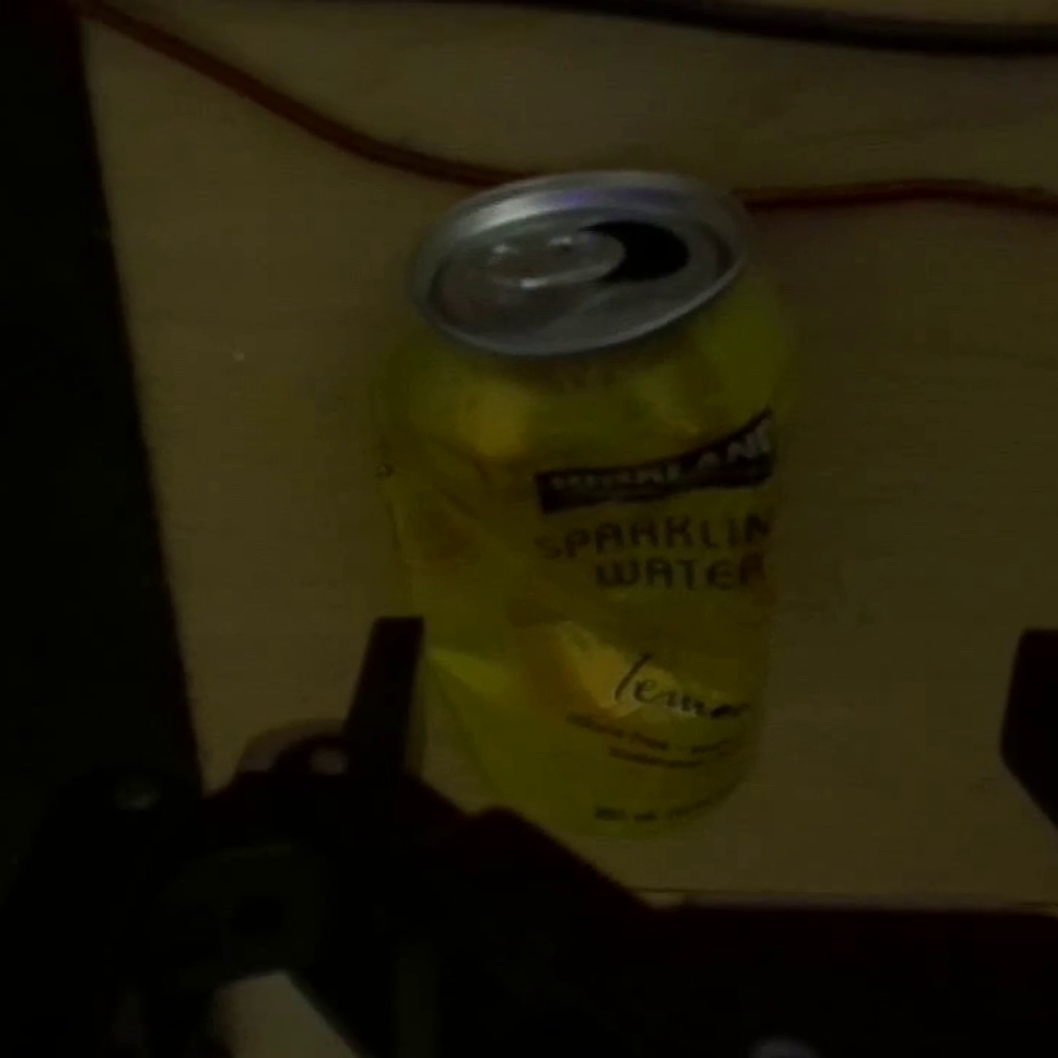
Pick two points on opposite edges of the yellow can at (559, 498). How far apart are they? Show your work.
True size ≈ 6.6 cm
Edges: (382, 488), (775, 512)
Apparent size = √((775 - 382)² + (512 - 488)²) = 394 px
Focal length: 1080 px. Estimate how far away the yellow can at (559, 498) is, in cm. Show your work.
Depth = focal length · true size / apparent size = 1080 · 6.6 / 394 = 18.1 cm
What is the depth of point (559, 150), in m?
0.183
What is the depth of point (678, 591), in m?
0.179
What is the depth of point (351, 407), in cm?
21.8
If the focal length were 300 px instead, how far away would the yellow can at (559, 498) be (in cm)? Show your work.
Depth = focal length · true size / apparent size = 300 · 6.6 / 394 = 5.0 cm
